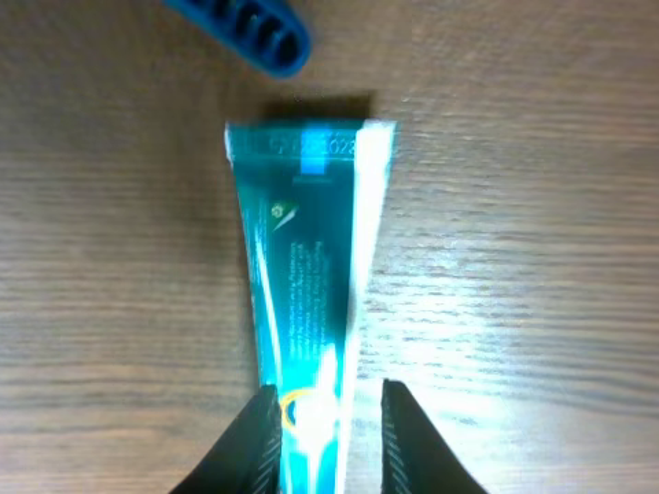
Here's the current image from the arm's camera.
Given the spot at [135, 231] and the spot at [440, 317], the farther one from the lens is the spot at [440, 317].
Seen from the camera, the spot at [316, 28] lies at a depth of 9.0 cm.
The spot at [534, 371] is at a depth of 13.8 cm.
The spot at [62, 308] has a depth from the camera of 11.2 cm.
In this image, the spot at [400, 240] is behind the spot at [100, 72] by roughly 2.4 cm.
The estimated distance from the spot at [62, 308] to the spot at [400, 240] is 8.8 cm.
